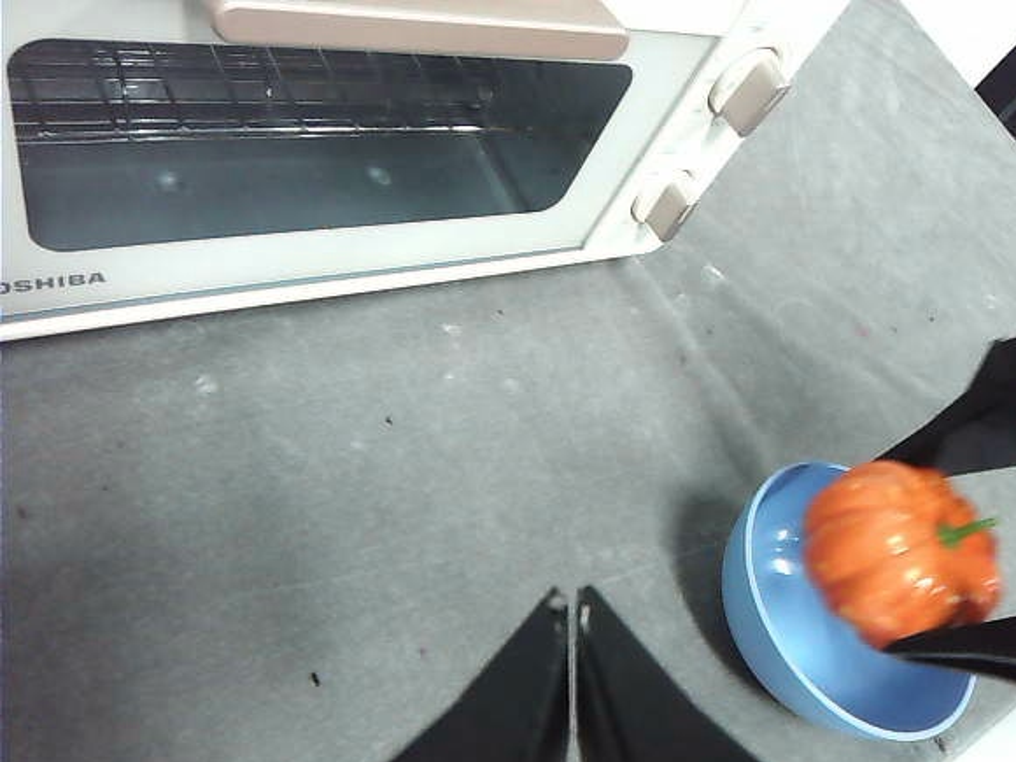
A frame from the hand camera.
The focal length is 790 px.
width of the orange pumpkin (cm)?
7.9
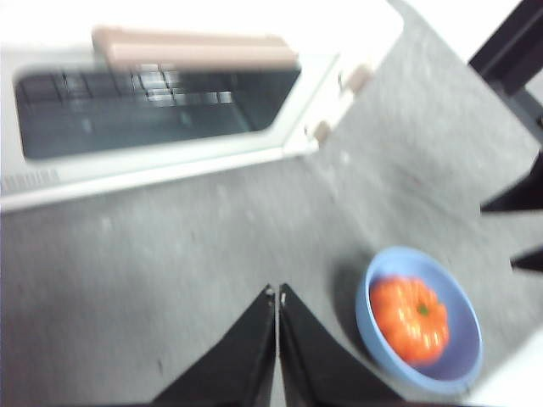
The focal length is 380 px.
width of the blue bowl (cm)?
13.7
